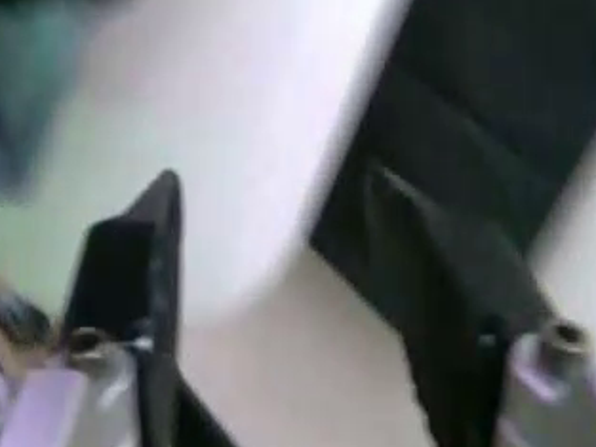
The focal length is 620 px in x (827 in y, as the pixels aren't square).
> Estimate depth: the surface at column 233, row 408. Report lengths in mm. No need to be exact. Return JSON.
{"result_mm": 526}
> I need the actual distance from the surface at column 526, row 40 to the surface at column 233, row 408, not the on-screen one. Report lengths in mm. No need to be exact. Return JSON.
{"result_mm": 307}
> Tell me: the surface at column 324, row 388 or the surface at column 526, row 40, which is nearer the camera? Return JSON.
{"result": "surface at column 526, row 40"}
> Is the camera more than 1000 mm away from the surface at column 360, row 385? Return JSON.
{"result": false}
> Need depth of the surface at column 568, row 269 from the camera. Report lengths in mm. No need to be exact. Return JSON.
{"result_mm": 414}
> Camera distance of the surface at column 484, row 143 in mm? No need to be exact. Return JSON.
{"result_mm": 413}
